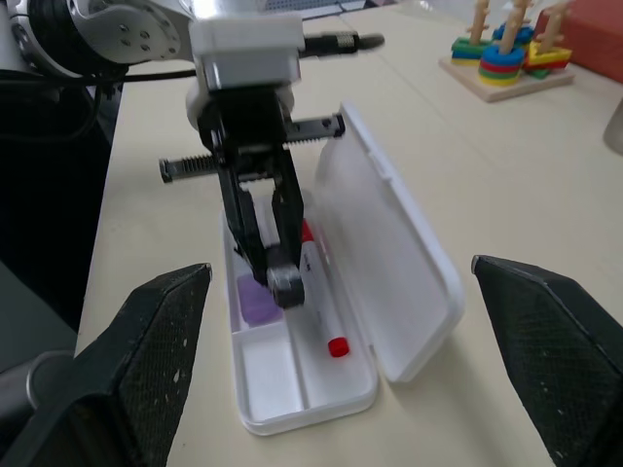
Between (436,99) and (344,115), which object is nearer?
(344,115)

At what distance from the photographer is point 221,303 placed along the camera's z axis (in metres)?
0.29

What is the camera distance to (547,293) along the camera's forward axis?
7.2 cm

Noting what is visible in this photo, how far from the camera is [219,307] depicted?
0.28m

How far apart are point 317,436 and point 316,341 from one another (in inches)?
2.31

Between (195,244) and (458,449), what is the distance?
243mm

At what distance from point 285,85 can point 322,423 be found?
0.629ft

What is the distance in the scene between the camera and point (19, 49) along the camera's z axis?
0.862ft

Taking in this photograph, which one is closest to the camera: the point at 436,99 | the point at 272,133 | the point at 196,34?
the point at 196,34

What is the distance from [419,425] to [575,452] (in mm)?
176

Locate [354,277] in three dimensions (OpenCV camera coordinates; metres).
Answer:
(0.034, 0.032, 0.289)

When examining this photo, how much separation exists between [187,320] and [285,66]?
0.13 meters

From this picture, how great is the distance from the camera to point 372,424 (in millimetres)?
226

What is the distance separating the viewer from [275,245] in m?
0.21

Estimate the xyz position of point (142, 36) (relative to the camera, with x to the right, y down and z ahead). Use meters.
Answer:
(-0.110, -0.131, 0.248)

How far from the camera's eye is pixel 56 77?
277 millimetres

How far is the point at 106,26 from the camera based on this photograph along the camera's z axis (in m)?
0.24

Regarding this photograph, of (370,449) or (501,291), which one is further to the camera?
(370,449)

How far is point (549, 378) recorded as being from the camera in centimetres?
7.2

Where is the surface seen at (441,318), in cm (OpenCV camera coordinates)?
(6.3, 4.0, 18.4)

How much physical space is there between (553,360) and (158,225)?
0.33 m

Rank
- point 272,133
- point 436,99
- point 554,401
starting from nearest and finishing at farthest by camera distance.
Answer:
point 554,401 → point 272,133 → point 436,99
